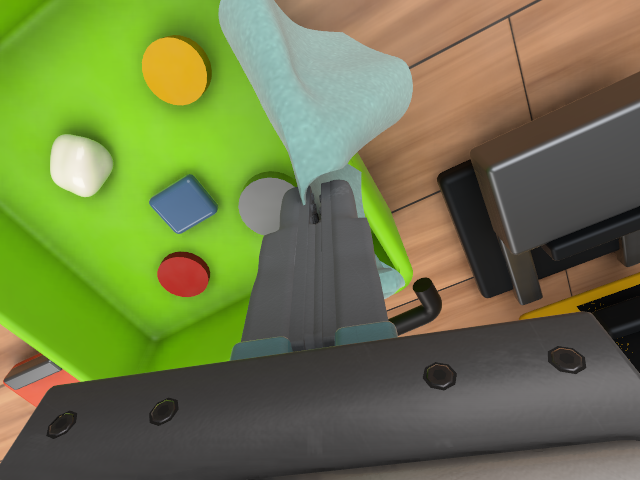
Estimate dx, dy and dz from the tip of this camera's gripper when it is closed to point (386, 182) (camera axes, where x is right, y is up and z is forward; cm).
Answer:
(6.8, 5.1, 26.8)

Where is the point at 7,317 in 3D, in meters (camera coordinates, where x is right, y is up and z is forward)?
(-0.284, -0.070, 0.365)

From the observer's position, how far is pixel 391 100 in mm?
166

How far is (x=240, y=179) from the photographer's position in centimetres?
40.1

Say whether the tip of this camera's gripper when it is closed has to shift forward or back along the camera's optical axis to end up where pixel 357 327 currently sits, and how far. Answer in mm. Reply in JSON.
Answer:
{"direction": "back", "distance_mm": 72}

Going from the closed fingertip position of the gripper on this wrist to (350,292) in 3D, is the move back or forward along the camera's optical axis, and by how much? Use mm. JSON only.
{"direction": "back", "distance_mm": 61}

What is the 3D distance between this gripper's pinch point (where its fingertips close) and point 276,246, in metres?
0.042

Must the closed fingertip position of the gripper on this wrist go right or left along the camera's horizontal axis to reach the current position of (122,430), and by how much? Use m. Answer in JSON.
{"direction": "left", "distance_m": 0.032}

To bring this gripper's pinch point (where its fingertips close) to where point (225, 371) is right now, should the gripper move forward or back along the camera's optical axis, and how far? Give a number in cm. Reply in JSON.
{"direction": "back", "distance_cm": 8.5}

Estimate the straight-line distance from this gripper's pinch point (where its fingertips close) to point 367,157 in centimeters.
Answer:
26.8

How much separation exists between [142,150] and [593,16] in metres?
0.419

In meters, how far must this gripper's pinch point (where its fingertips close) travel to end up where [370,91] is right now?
0.052

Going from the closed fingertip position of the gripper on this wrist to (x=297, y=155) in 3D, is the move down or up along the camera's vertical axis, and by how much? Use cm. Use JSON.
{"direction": "up", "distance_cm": 1.8}

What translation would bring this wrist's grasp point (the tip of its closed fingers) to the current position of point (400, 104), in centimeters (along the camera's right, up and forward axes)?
(3.4, 5.0, 2.2)

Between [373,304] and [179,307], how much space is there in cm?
44.3

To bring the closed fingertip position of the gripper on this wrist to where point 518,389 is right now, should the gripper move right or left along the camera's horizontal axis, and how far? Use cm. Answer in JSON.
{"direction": "right", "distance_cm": 2.6}

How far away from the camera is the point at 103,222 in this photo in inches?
16.64

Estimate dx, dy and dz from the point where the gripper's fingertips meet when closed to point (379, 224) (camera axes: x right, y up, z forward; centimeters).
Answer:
(4.6, 0.3, 16.8)

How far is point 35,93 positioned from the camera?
354 millimetres

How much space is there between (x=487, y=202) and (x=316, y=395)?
0.359m
